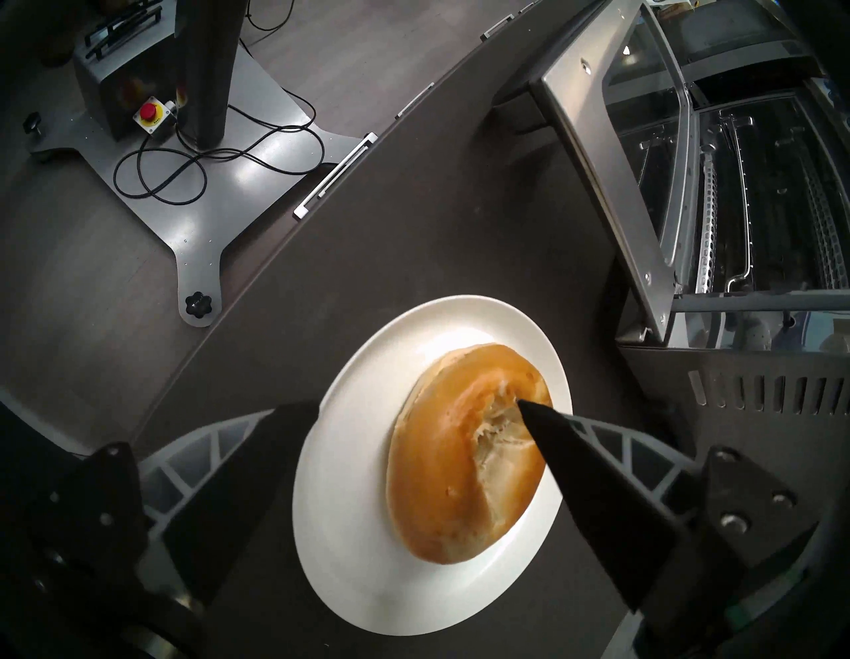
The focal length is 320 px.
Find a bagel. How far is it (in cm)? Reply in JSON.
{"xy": [451, 460], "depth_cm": 12.8}
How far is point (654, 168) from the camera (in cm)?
34.7
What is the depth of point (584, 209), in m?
0.262
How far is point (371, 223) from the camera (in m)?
0.156
